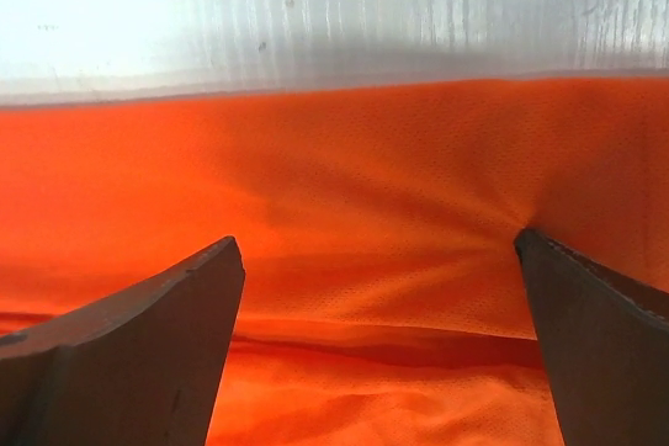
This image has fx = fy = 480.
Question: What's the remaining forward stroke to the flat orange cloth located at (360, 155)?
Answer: 2.0 centimetres.

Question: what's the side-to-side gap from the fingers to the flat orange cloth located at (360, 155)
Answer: 0.6 centimetres to the left.

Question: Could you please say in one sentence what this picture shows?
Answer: A close view from a gripper's camera shows its two dark jaws open over a bright orange, finely textured fabric, with a pale grey, shiny surface along the top.

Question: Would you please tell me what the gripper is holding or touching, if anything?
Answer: Apparently touching the orange fabric with its right jaw

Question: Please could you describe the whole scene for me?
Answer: A bright orange fabric with a fine dotted texture fills most of the view, with creases spreading from near the tip of the right jaw and deeper folds lower down. Two dark, worn-edged gripper jaws reach in from the lower left and right, spread apart. Along the top is a pale grey, shiny surface with streaky reflections.

